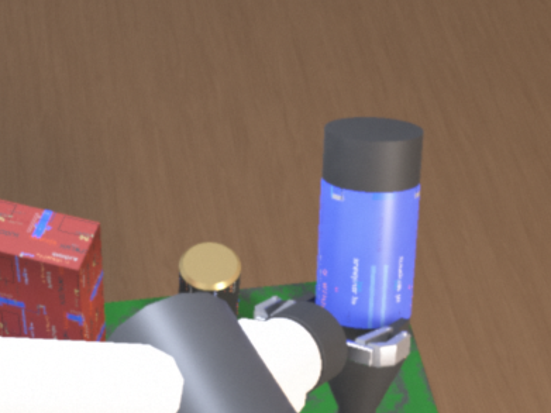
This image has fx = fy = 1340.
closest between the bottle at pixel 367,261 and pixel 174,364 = Pixel 174,364
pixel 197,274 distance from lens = 1.4 m
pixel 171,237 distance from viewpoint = 2.5 m
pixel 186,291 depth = 1.4 m
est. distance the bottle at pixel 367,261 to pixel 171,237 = 1.5 m
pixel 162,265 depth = 2.4 m
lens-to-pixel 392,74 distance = 2.8 m
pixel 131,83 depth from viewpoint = 2.7 m
